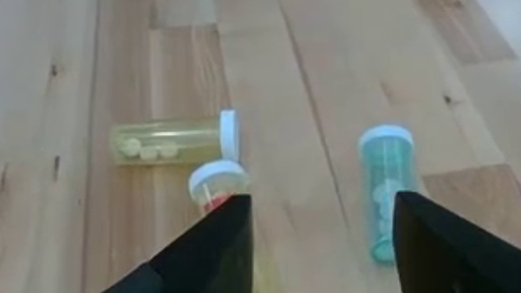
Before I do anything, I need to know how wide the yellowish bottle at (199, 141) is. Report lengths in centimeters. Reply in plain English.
The breadth of the yellowish bottle at (199, 141) is about 2.3 cm.

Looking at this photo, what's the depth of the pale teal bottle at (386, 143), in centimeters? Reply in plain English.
Measured from the camera, the pale teal bottle at (386, 143) is 26.2 cm away.

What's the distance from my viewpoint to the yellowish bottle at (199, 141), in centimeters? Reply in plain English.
The distance between the lens and the yellowish bottle at (199, 141) is 27.8 cm.

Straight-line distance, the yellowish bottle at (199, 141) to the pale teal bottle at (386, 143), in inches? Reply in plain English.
Between the yellowish bottle at (199, 141) and the pale teal bottle at (386, 143), the distance is 3.6 in.

